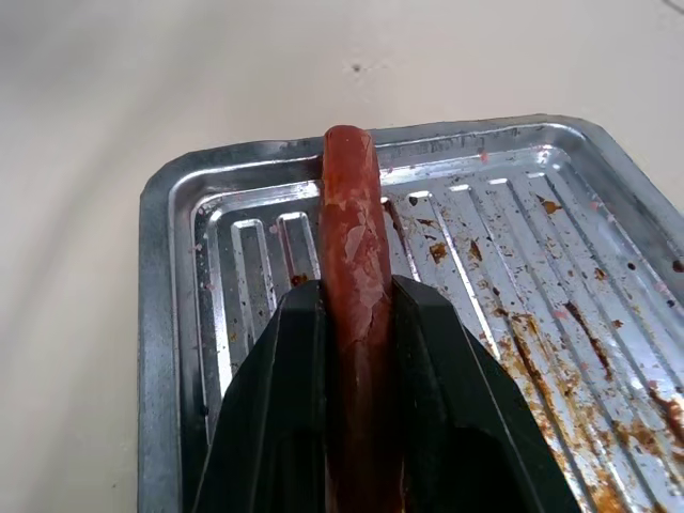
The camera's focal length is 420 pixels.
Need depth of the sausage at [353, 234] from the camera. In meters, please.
0.095
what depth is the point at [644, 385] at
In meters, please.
0.099
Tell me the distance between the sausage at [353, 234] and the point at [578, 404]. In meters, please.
0.066
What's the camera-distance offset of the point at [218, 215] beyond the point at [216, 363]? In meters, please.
0.022
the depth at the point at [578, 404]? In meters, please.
0.098
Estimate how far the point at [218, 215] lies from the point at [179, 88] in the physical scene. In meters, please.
0.065
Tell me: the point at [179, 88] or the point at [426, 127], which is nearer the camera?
point at [426, 127]
